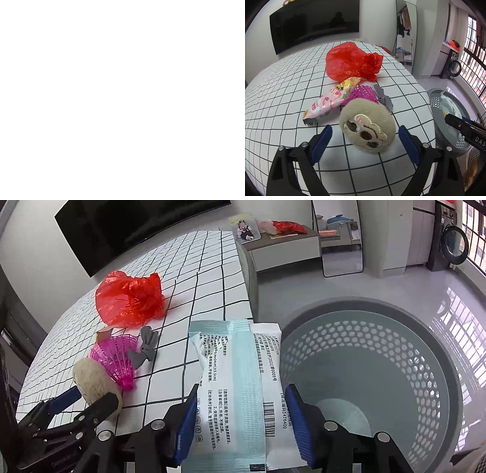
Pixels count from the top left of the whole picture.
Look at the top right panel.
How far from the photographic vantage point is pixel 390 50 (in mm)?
1432

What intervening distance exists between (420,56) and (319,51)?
161.6 centimetres

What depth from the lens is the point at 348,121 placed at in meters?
0.097

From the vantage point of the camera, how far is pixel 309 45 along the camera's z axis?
3.321 ft

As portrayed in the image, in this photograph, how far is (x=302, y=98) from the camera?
0.185 m

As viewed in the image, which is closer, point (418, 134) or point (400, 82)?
point (418, 134)

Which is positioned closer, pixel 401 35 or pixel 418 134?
pixel 418 134

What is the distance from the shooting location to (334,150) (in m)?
0.119

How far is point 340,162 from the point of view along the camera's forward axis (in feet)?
0.355

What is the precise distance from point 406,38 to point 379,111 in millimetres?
1630

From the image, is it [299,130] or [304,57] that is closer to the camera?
[299,130]

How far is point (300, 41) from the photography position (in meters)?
0.870

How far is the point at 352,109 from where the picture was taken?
3.69 inches

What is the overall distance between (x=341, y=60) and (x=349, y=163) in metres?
0.196

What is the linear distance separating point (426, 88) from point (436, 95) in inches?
54.50

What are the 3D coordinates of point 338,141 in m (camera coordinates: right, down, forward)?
(-0.043, 0.063, 0.129)

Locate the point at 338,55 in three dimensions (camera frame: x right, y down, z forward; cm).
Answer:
(-5.8, -9.7, 17.5)
